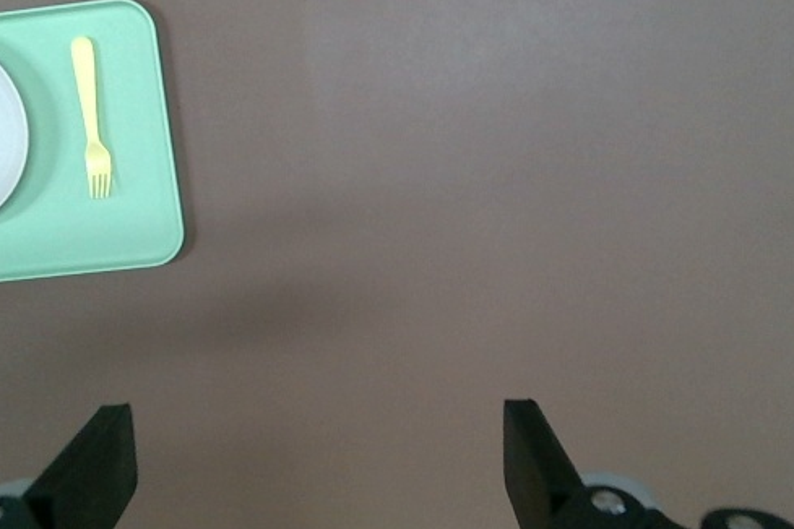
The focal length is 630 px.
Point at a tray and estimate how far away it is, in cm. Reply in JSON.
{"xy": [52, 229], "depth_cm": 63.7}
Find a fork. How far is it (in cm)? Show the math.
Location: (99, 159)
Edge pixels: (82, 36), (103, 197)
Size in the image = √((103 - 82)² + (197 - 36)²) = 162 px
Physical size ≈ 15.9 cm
Distance from the camera = focal length × physical size / size in the image = 630 × 15.9 / 162 = 61.8 cm
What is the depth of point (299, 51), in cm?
60.8
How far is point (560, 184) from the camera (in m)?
0.61
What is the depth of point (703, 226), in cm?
61.3
